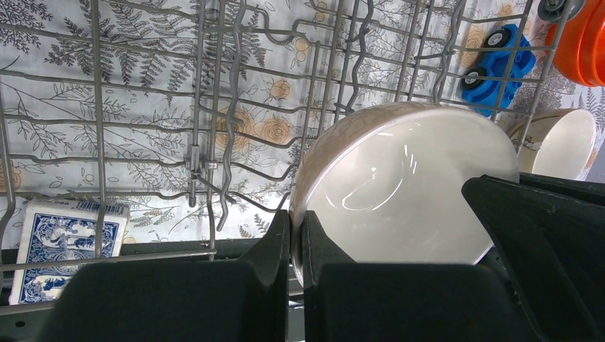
- Which one's closer to my fingers, the bowl at pixel (389, 164) or the blue patterned box at pixel (59, 224)?
= bowl
